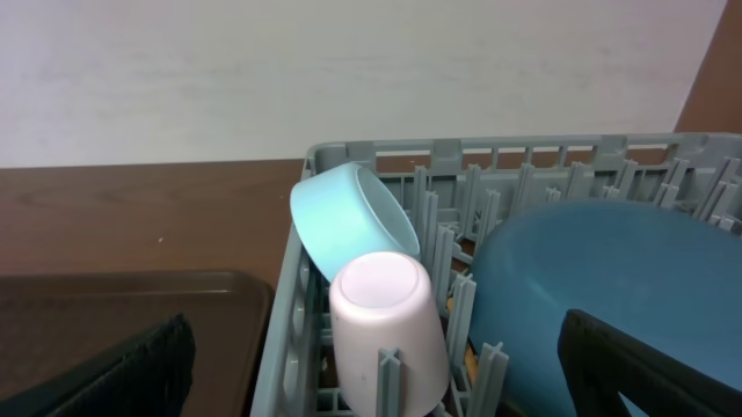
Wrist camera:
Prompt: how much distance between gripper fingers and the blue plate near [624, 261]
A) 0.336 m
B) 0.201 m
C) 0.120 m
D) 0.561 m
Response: B

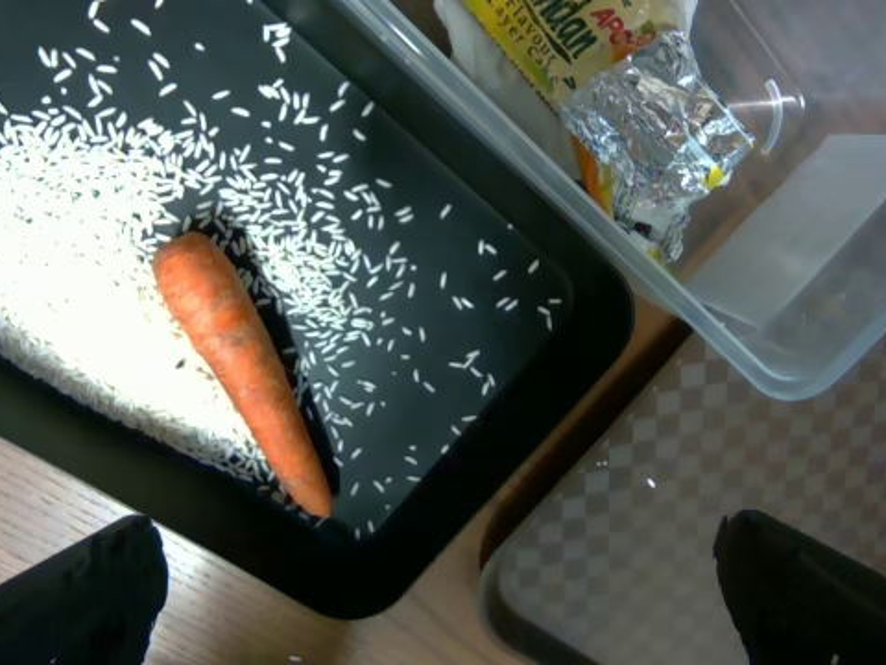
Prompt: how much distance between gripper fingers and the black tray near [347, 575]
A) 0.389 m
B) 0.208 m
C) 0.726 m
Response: B

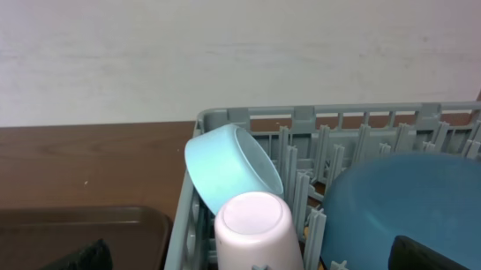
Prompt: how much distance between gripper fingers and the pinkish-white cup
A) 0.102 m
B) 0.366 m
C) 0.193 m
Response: A

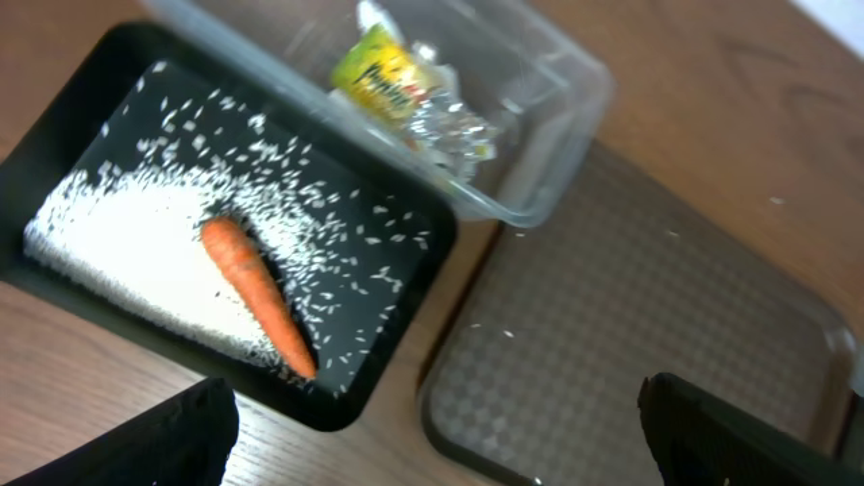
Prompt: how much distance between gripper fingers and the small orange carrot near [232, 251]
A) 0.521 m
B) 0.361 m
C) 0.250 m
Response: C

